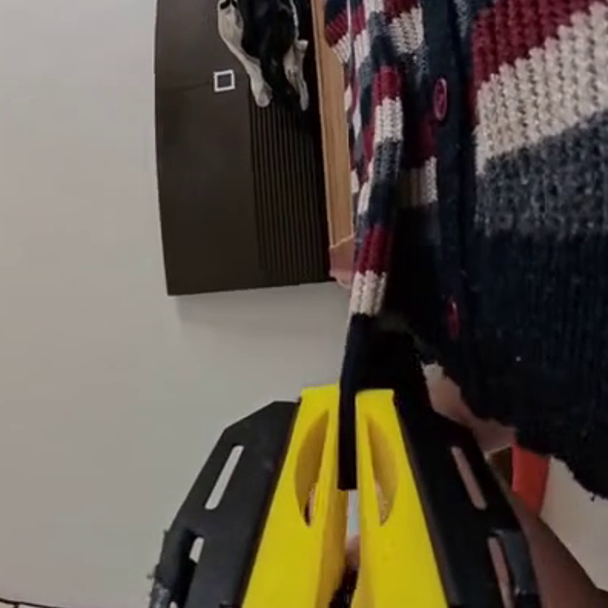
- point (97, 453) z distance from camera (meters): 1.8
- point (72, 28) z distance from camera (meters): 1.4
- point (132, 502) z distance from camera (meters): 1.8
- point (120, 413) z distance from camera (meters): 1.7
